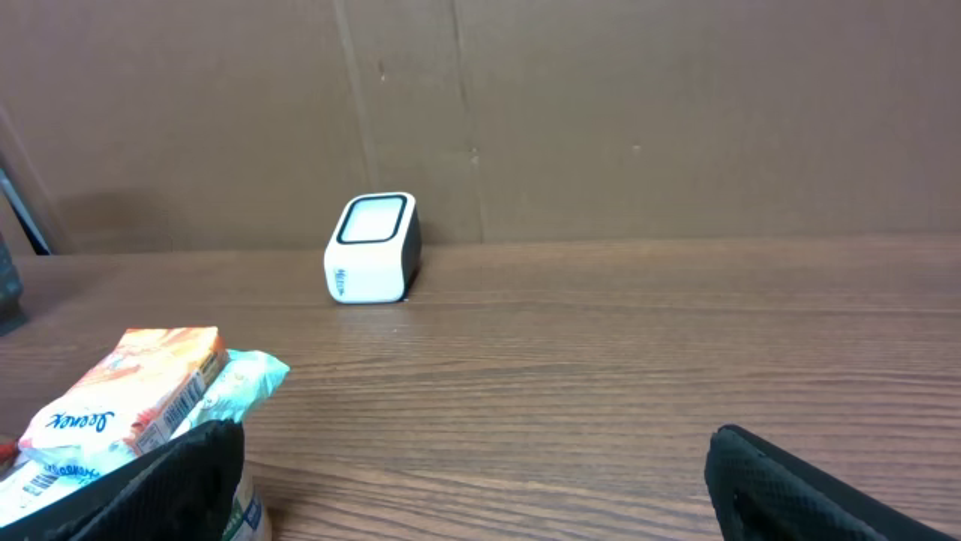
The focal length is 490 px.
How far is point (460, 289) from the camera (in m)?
0.55
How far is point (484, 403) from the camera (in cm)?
37.3
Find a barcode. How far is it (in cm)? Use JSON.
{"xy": [191, 395], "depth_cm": 23.5}
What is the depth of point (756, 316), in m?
0.43
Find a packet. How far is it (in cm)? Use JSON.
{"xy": [111, 420], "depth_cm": 20.6}
